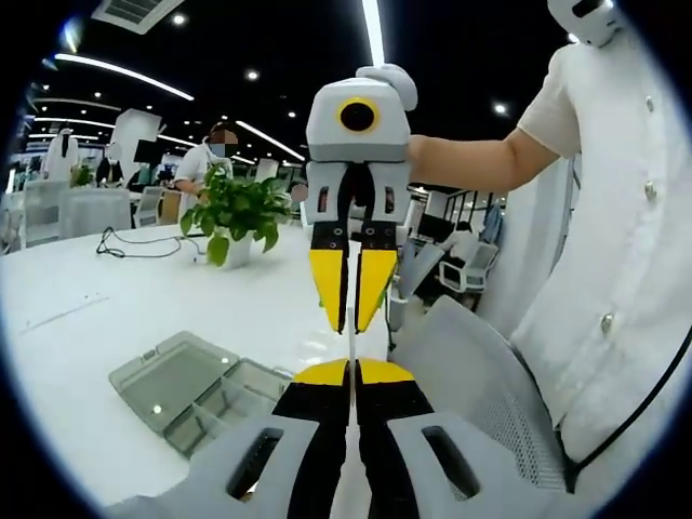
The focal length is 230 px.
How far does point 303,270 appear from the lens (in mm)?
809

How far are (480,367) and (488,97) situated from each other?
128.74 inches

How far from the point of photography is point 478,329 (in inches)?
10.40

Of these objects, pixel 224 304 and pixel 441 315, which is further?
pixel 224 304

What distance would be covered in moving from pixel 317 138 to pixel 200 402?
0.889ft

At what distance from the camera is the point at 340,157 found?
0.538ft

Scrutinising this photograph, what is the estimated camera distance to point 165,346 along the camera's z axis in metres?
0.222

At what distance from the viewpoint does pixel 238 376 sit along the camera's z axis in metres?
0.232

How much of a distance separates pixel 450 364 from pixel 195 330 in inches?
16.16

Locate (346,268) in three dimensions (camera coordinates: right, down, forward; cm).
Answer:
(-0.2, 0.6, 13.6)

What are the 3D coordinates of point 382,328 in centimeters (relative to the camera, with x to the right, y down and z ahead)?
(7.5, 16.5, 52.1)

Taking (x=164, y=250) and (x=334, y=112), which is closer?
(x=334, y=112)

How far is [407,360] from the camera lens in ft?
1.145

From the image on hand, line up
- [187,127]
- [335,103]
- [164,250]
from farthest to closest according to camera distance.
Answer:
[187,127]
[164,250]
[335,103]

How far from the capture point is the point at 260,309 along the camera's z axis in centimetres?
46.5

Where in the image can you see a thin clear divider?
(351, 344)

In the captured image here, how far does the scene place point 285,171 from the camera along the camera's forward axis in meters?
5.107

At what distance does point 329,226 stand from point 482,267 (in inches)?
102.38
